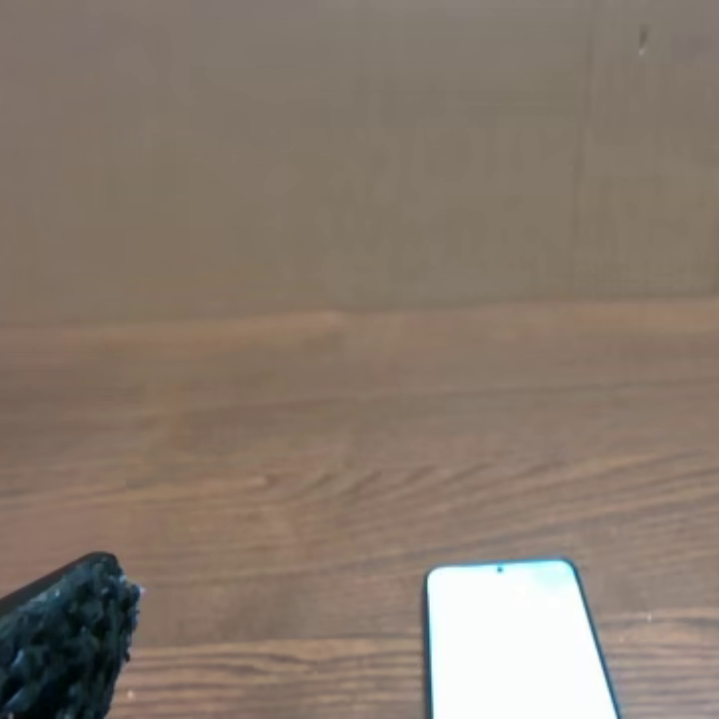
Left/right offset of the phone at <514, 648> with respect to the end effector?
Answer: 3.0 centimetres to the right
how far is the phone at <514, 648> off the gripper line vertically in the hand cam
Answer: 16.6 centimetres down
Say the depth of the phone at <514, 648>.
Answer: 28.4 centimetres
